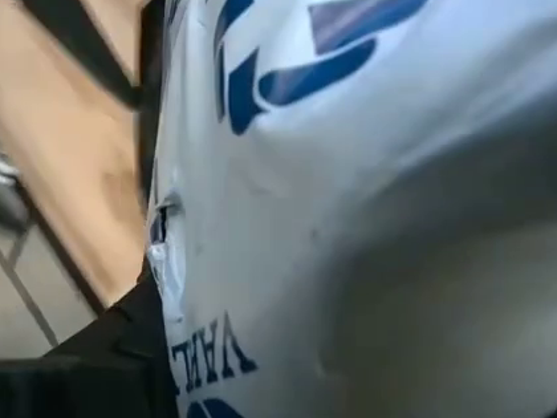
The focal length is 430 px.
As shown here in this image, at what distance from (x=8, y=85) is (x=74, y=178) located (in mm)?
93

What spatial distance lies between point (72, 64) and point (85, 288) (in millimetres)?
152

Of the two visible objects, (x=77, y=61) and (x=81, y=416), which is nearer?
(x=81, y=416)

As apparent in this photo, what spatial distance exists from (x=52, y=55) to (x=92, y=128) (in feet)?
0.186

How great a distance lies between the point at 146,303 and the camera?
0.241 ft

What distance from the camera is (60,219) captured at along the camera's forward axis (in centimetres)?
29.3

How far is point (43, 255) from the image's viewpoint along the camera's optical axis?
315mm

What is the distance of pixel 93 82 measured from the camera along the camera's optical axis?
0.246 m

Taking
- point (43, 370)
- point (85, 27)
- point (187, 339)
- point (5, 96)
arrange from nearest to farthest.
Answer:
point (43, 370)
point (187, 339)
point (85, 27)
point (5, 96)

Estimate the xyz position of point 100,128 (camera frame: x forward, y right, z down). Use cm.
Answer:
(25.2, -10.9, -4.9)

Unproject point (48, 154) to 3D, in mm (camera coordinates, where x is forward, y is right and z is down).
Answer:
(284, -161, -38)

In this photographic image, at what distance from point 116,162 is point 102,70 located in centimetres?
5.4

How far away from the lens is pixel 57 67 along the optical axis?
0.260 m

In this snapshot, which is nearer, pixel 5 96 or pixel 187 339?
pixel 187 339

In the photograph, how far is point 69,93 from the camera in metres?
0.259

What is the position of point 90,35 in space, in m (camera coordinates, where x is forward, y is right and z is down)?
(0.239, -0.109, -0.102)

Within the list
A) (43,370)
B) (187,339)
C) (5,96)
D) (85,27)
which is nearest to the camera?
(43,370)

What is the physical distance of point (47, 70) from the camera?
26.6cm

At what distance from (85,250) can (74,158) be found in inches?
2.49

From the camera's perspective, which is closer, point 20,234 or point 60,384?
point 60,384

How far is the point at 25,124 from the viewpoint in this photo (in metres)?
0.290

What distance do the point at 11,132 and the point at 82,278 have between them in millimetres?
123

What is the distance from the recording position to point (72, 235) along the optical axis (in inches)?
11.41
